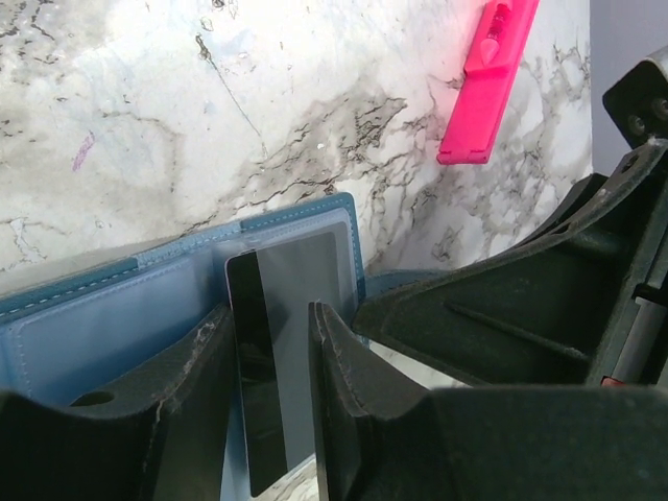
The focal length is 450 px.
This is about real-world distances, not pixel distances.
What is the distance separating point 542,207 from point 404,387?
12.91 inches

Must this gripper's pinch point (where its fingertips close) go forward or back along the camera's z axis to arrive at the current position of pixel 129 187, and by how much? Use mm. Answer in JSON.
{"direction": "back", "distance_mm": 24}

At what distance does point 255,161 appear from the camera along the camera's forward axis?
6.14 inches

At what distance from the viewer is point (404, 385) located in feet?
0.27

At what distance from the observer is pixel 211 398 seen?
0.316 feet

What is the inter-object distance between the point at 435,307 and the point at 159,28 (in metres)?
0.13

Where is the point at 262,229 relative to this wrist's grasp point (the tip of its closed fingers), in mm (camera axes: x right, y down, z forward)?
(-6, -28, 11)

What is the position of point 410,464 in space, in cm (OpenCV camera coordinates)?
(0.7, 2.0, 4.3)

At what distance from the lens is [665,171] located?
0.511 feet

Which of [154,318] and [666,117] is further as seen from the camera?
[666,117]

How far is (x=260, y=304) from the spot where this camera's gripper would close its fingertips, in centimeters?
0.7

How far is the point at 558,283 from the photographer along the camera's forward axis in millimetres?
165

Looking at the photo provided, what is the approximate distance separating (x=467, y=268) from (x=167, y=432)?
131 mm

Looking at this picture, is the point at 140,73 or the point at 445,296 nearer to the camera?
the point at 140,73

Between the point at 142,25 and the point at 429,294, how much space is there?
129 millimetres

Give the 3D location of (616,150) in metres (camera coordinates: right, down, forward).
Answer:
(0.283, -0.100, 0.477)

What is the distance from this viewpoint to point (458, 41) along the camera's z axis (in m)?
0.25

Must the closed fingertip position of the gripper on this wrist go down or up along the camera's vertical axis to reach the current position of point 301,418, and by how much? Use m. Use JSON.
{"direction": "down", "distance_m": 0.042}

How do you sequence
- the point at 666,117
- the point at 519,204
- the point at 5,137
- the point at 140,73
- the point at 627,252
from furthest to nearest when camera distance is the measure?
the point at 519,204
the point at 666,117
the point at 627,252
the point at 140,73
the point at 5,137

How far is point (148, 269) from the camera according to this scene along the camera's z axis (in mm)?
128

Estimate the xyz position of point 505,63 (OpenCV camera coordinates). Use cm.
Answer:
(8.8, -9.7, 24.1)

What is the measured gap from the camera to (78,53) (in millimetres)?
111

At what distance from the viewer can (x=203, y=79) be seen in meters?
0.14

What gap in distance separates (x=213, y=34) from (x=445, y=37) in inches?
5.65

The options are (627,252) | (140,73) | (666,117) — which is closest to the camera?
(140,73)

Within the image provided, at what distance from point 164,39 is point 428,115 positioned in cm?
14.4

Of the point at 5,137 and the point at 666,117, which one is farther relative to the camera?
the point at 666,117
